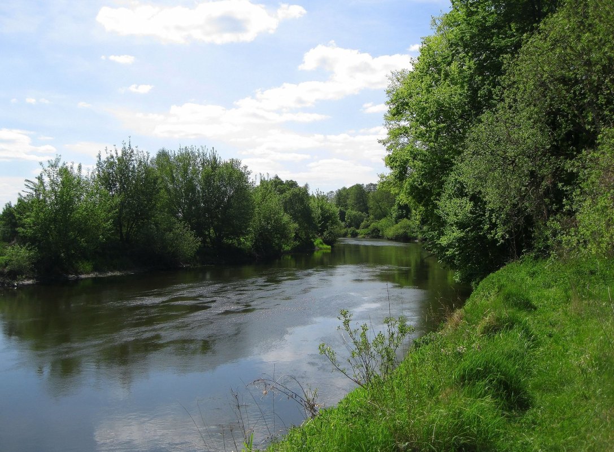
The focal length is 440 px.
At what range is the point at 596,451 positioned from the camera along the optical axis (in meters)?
4.08

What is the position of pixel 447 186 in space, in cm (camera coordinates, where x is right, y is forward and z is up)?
(589, 1850, 166)

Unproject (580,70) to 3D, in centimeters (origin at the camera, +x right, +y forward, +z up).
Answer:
(758, 1225, 431)

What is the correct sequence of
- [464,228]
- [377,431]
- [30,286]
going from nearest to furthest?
[377,431]
[464,228]
[30,286]

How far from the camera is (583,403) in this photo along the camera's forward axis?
16.8ft

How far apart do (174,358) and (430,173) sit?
558 inches

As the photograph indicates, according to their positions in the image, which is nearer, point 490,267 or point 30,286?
point 490,267

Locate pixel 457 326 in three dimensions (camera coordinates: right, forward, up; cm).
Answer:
(339, 994, -226)

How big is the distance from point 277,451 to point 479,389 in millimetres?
2827

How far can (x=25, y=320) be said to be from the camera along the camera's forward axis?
1805 centimetres

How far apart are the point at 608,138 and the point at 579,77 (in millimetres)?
4094

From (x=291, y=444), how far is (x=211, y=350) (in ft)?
28.8

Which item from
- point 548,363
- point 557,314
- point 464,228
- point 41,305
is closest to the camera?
point 548,363

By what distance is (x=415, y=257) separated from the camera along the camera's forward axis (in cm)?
4425

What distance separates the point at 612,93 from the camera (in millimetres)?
12117

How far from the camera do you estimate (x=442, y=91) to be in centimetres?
1942

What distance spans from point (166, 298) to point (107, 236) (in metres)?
13.7

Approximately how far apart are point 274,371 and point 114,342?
6.30 meters

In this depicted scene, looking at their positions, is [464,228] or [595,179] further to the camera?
[464,228]

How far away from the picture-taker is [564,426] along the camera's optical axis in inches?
188

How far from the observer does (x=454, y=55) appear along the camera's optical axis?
20234 mm

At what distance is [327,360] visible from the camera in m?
12.6

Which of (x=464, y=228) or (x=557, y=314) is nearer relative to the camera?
(x=557, y=314)
